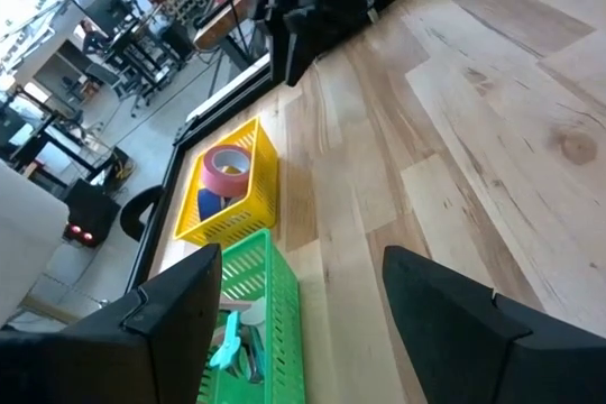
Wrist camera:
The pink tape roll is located 285 millimetres from the end effector's fingertips.
